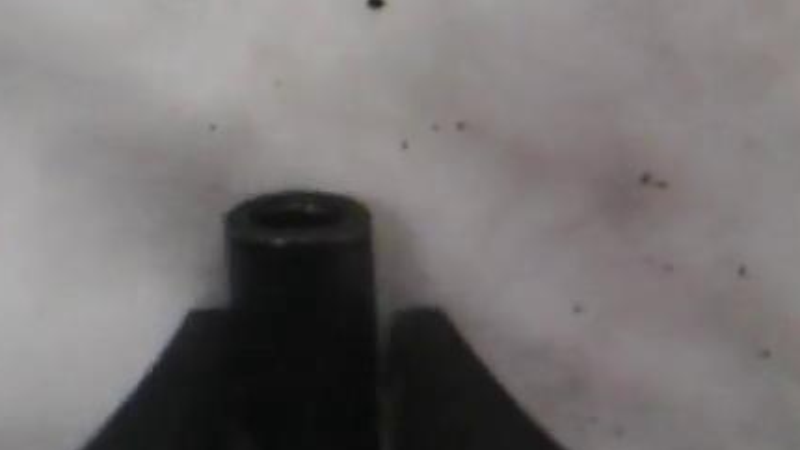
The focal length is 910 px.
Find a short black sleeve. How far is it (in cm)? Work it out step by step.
Pixel: (300, 264)
Opposite edges: (245, 352), (379, 344)
Apparent size = √((379 − 245)² + (352 − 344)²) = 134 px
Physical size ≈ 1.6 cm
Distance = focal length × physical size ÷ apparent size = 910 × 1.6 ÷ 134 = 10.9 cm
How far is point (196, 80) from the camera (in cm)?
11.4
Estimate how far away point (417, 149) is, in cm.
11.5
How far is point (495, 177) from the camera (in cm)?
11.5
